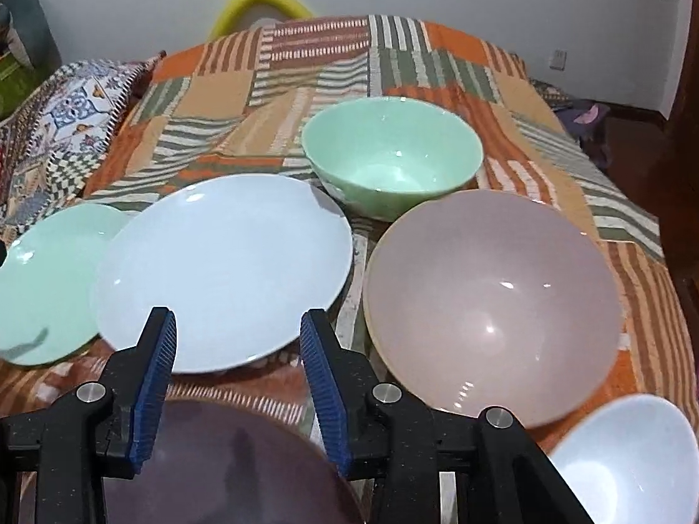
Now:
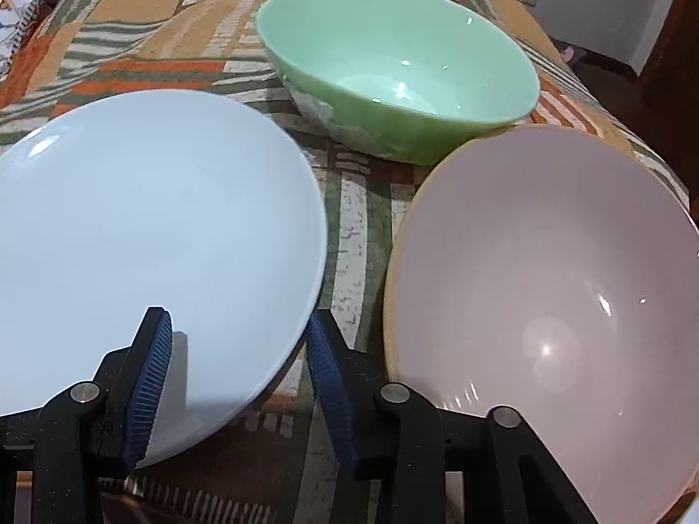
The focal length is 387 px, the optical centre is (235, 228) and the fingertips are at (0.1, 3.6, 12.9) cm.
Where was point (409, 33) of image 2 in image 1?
[404, 135]
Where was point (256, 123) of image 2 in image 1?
[309, 193]
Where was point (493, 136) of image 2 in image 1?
[433, 201]
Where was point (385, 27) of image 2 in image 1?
[389, 131]
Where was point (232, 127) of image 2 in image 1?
[293, 198]
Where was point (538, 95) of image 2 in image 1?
[494, 167]
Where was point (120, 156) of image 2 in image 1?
[220, 224]
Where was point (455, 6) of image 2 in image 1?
[438, 111]
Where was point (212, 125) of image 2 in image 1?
[280, 197]
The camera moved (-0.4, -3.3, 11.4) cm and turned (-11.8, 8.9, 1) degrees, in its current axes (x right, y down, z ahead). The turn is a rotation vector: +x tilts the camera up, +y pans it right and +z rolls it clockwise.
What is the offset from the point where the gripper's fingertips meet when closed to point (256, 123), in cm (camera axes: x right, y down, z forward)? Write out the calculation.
In image 1: (309, 193)
Lens distortion: too large to triangulate
Estimated depth ≈ 16.3 cm
Right of the camera = (x - centre x) × depth / focal length = (256 - 235) × 16.3 / 387 = 0.9 cm
Down from the camera = (y - centre y) × depth / focal length = (123 - 228) × 16.3 / 387 = -4.4 cm
From the fingertips = (right, down, depth) - fingertips = (0.9, -4.4, 16.3) - (0.1, 3.6, 12.9) = (0.8, -8.0, 3.4) cm
Between the fingers? no
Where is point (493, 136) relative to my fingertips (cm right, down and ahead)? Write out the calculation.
In image 1: (433, 201)
Lens distortion: too large to triangulate
Estimated depth ≈ 12.0 cm
Right of the camera ≈ 9.8 cm
Down from the camera ≈ -3.5 cm
From the fingertips = (right, down, depth) - fingertips = (9.8, -3.5, 12.0) - (0.1, 3.6, 12.9) = (9.7, -7.1, -0.9) cm
Between the fingers? no
